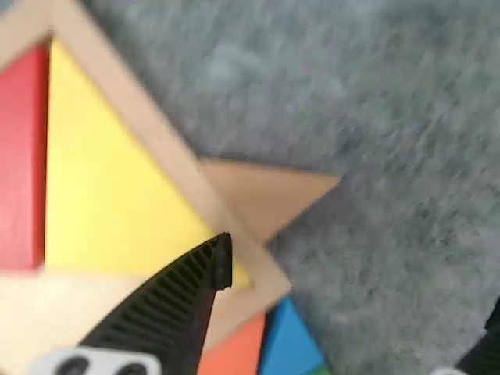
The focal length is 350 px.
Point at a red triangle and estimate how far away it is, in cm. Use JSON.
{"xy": [19, 156], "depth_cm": 10.6}
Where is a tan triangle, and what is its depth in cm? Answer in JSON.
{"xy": [269, 196], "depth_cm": 11.8}
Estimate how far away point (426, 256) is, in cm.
14.0
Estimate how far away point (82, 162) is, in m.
0.112
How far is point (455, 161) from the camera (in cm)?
13.0
